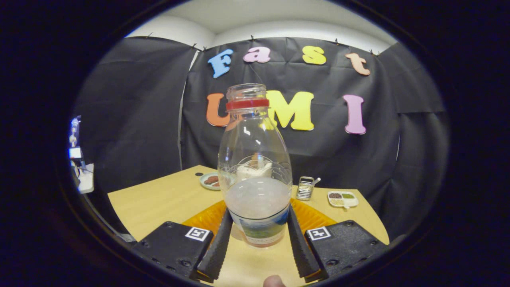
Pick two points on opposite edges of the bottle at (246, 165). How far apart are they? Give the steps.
Physical size ≈ 5.5 cm
Edges: (218, 169), (289, 161)
Size in pixels = √((289 − 218)² + (169 − 161)²) = 71 px
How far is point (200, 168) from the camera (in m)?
0.863
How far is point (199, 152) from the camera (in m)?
1.043
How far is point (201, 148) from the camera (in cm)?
101.9
